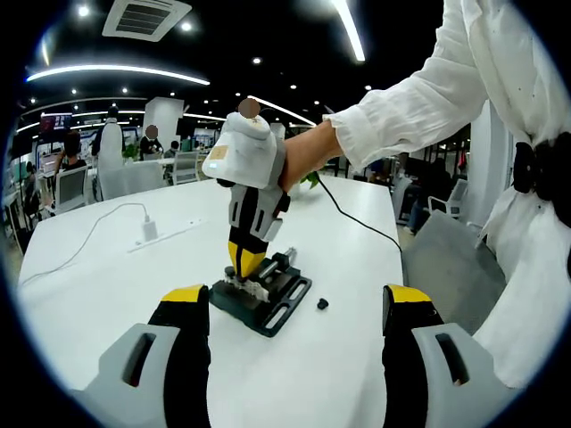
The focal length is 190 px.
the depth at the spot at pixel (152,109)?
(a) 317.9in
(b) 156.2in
b
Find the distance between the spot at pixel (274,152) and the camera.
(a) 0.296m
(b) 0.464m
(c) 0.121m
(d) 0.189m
d
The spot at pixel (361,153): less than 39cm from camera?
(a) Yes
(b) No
a
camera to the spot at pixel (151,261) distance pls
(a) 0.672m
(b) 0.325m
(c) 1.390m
b
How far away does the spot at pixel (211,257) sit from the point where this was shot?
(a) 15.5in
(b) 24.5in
a
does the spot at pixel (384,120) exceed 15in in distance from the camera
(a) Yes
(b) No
b
